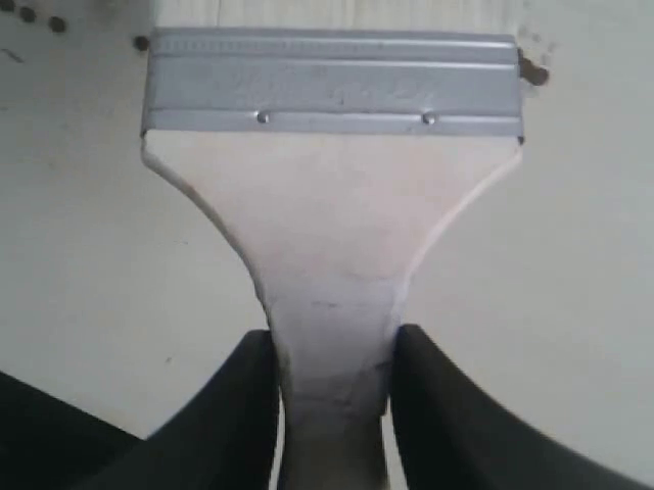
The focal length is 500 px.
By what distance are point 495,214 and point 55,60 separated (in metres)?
0.250

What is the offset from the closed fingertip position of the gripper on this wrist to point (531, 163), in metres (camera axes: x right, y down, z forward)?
(0.094, -0.062, 0.114)

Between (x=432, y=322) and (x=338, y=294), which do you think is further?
(x=432, y=322)

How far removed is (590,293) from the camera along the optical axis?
242mm

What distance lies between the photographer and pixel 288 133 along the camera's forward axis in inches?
3.59

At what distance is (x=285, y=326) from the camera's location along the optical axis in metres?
0.092

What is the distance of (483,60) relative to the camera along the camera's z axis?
9.4cm

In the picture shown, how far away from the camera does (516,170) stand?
0.236 meters

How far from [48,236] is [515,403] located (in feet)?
0.953

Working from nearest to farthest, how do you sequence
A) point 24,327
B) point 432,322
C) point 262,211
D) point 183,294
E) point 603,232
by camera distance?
point 262,211 < point 603,232 < point 432,322 < point 183,294 < point 24,327

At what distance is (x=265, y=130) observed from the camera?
0.299ft

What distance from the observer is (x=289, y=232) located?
0.091m

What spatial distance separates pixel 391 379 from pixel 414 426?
19 millimetres

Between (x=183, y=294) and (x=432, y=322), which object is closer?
(x=432, y=322)

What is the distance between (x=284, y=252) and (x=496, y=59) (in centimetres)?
5.3

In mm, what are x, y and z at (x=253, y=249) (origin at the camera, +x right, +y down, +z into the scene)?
(-13, 4, 92)

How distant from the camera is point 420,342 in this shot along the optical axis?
9.3 cm

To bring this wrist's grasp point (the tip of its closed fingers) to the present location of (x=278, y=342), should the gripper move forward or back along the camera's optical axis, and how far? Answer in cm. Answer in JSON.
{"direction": "back", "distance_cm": 2.7}

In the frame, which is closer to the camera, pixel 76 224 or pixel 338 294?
pixel 338 294

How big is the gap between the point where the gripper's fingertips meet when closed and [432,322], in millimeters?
156

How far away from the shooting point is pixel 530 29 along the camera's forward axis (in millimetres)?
220

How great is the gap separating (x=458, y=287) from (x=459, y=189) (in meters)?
0.175

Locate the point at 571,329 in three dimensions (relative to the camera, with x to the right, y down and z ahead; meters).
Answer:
(0.120, 0.050, 0.248)

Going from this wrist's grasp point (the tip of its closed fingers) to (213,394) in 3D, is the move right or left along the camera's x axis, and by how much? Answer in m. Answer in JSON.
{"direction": "left", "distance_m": 0.019}

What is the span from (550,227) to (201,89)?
197mm

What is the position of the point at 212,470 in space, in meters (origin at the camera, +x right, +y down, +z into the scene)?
(-0.013, 0.029, 0.060)

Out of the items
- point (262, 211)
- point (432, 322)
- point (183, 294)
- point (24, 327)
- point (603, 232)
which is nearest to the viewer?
point (262, 211)
